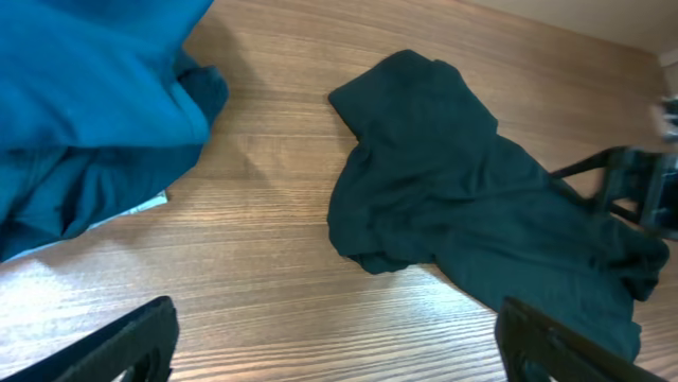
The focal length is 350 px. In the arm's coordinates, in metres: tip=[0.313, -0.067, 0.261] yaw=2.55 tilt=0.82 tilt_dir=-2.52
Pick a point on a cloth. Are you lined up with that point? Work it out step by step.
Cloth: pixel (446, 201)
Spot straight below the gripper: (241, 300)
Offset right in the picture ≈ 0.257 m
Offset up in the picture ≈ 0.128 m
Picture right, in the arm's axes = (cos(yaw), sin(yaw)) = (cos(2.55), sin(2.55)) = (-0.830, 0.558)
Picture up, in the arm's axes = (-sin(yaw), cos(yaw)) = (-0.558, -0.830)
Move = offset right × picture right + offset up × picture up = 0.257 × (-0.830, 0.558) + 0.128 × (-0.558, -0.830) = (-0.285, 0.037) m
Goal = tip + move = (0.313, -0.067) + (-0.285, 0.037) = (0.028, -0.030) m
Length of the move = √((-0.285)² + 0.037²) = 0.287 m
Lined up (within 0.02 m)? 0.287 ≥ 0.02, so no
